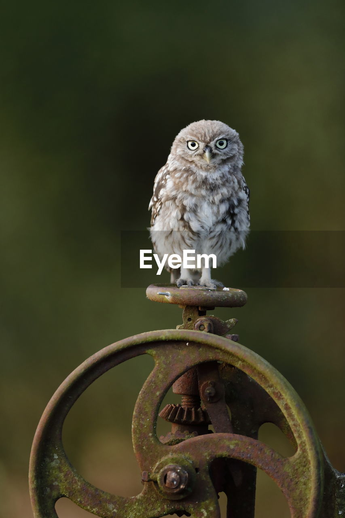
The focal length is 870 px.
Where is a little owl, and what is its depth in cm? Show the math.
Location: (201, 199)
Edge pixels: (190, 285), (210, 122)
Apparent size = √((210 - 190)² + (285 - 122)²) = 164 px
True size ≈ 20.0 cm
Depth = focal length × true size / apparent size = 870 × 20.0 / 164 = 106.1 cm
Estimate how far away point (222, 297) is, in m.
0.86
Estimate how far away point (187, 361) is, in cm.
80.1
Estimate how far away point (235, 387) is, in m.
0.86
